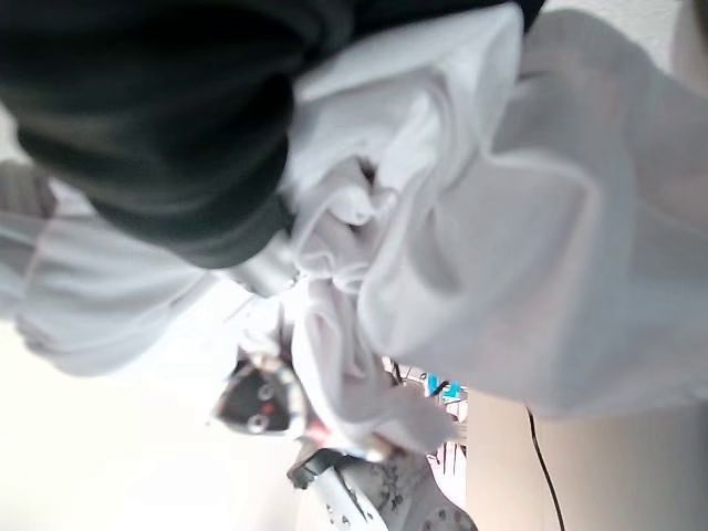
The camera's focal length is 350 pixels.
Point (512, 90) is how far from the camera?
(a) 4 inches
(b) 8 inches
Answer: a
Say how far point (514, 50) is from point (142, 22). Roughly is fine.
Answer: 3 inches.
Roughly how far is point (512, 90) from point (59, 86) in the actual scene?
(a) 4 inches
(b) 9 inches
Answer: a
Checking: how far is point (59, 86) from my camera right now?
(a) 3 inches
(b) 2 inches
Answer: a
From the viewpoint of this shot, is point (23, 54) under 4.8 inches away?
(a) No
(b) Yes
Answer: b
